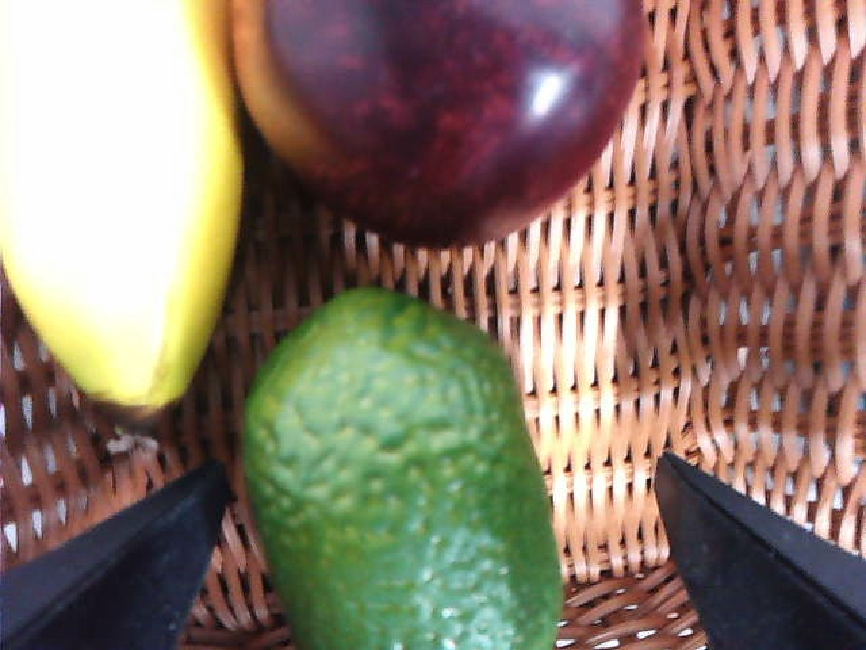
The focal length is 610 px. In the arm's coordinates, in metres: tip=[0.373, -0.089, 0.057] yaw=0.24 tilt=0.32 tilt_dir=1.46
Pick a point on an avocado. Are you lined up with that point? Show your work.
Avocado: pixel (395, 481)
Spot straight below the gripper: (448, 473)
Gap right in the image ≈ -0.012 m
Gap up in the image ≈ 0.008 m
Image right, in the arm's axes = (cos(yaw), sin(yaw)) = (cos(0.24), sin(0.24)) = (0.971, 0.238)
Image up, in the arm's axes = (-sin(yaw), cos(yaw)) = (-0.238, 0.971)
Move = gap right × image right + gap up × image up = -0.012 × (0.971, 0.238) + 0.008 × (-0.238, 0.971) = (-0.014, 0.005) m
Target = tip + move = (0.373, -0.089) + (-0.014, 0.005) = (0.359, -0.084) m
Length of the move = √((-0.014)² + 0.005²) = 0.015 m
Lined up (within 0.02 m)? 0.015 < 0.02, so yes
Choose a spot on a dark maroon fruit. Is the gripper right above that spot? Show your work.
Dark maroon fruit: pixel (437, 121)
Spot straight below the gripper: (448, 473)
Gap right in the image ≈ -0.006 m
Gap up in the image ≈ 0.060 m
Image right, in the arm's axes = (cos(yaw), sin(yaw)) = (cos(0.24), sin(0.24)) = (0.971, 0.238)
Image up, in the arm's axes = (-sin(yaw), cos(yaw)) = (-0.238, 0.971)
Move = gap right × image right + gap up × image up = -0.006 × (0.971, 0.238) + 0.060 × (-0.238, 0.971) = (-0.020, 0.057) m
Target = tip + move = (0.373, -0.089) + (-0.020, 0.057) = (0.353, -0.032) m
Length of the move = √((-0.020)² + 0.057²) = 0.060 m
Lined up (within 0.02 m)? 0.060 ≥ 0.02, so no
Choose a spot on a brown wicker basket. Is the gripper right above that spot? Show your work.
Brown wicker basket: pixel (681, 308)
Spot straight below the gripper: (448, 473)
Gap right in the image ≈ 0.060 m
Gap up in the image ≈ 0.032 m
Image right, in the arm's axes = (cos(yaw), sin(yaw)) = (cos(0.24), sin(0.24)) = (0.971, 0.238)
Image up, in the arm's axes = (-sin(yaw), cos(yaw)) = (-0.238, 0.971)
Move = gap right × image right + gap up × image up = 0.060 × (0.971, 0.238) + 0.032 × (-0.238, 0.971) = (0.051, 0.045) m
Target = tip + move = (0.373, -0.089) + (0.051, 0.045) = (0.424, -0.044) m
Length of the move = √(0.051² + 0.045²) = 0.068 m
Lined up (within 0.02 m)? 0.068 ≥ 0.02, so no
